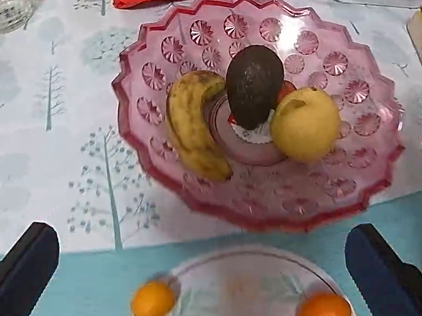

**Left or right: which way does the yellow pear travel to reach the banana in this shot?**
left

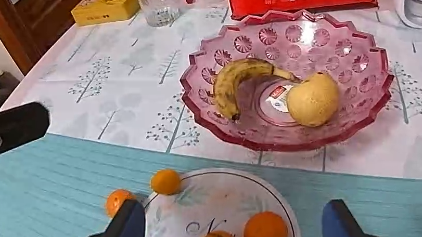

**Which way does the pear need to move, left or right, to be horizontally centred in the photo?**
left

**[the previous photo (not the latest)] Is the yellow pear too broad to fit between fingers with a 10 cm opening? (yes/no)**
no

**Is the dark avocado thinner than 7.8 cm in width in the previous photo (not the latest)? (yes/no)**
yes

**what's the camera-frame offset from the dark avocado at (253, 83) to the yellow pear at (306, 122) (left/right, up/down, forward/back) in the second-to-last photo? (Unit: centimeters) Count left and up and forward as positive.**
-4.4, -3.7, -2.5

